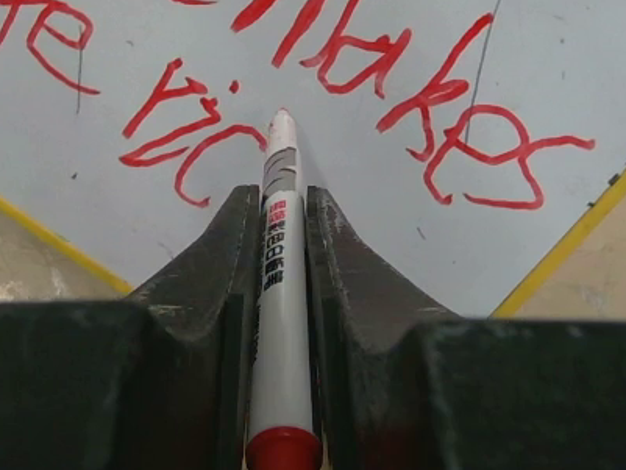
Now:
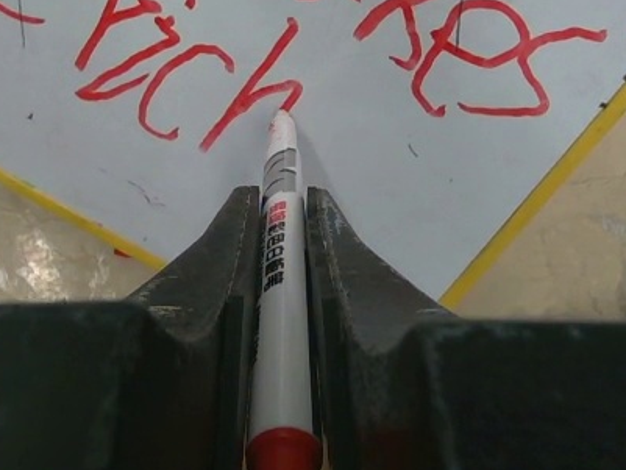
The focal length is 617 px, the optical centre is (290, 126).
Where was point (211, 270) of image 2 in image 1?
on the gripper
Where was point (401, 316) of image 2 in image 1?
on the gripper
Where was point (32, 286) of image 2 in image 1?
hidden
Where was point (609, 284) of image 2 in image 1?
hidden
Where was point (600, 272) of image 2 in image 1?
hidden
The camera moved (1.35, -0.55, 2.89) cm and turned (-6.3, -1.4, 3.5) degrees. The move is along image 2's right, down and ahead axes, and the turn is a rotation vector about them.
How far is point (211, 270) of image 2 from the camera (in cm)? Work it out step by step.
Match in image 1: it moves with the camera, so can't triangulate
Depth: about 9.2 cm
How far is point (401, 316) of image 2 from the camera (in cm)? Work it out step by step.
Match in image 1: it moves with the camera, so can't triangulate
Depth: about 7.7 cm
